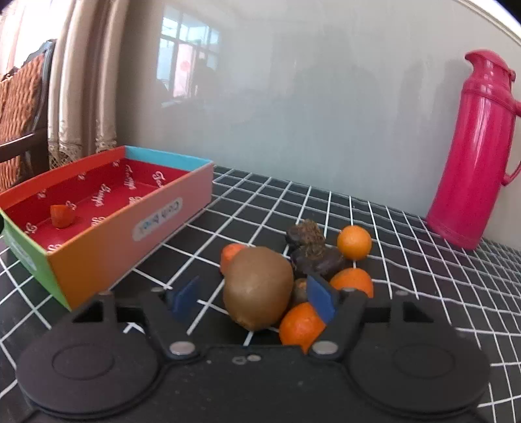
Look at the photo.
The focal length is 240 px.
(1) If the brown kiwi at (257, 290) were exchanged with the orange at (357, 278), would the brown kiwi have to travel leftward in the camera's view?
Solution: No.
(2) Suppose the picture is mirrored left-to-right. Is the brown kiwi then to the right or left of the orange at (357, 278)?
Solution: Right.
